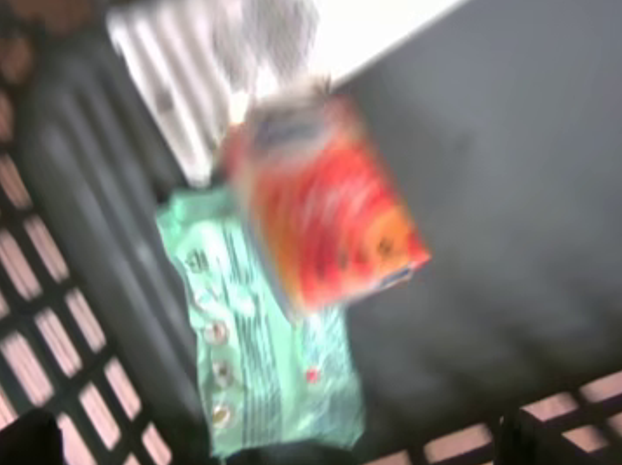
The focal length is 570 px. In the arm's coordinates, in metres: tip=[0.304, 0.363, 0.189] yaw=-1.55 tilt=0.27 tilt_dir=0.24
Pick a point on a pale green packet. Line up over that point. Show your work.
Pale green packet: pixel (277, 378)
Where the gripper would land: (290, 245)
Error right in the picture ~ -0.004 m
Error up in the picture ~ -0.055 m
Picture right, in the arm's axes = (cos(yaw), sin(yaw)) = (cos(-1.55), sin(-1.55)) = (0.021, -1.000)
Picture up, in the arm's axes = (-sin(yaw), cos(yaw)) = (1.000, 0.021)
Move = error right * picture right + error up * picture up = -0.004 * (0.021, -1.000) + (-0.055) * (1.000, 0.021) = (-0.055, 0.003) m
Target = tip + move = (0.304, 0.363) + (-0.055, 0.003) = (0.249, 0.366) m
Length of the move = sqrt((-0.055)**2 + 0.003**2) = 0.055 m
Lined up already (within 0.02 m)? 0.055 >= 0.02, so no
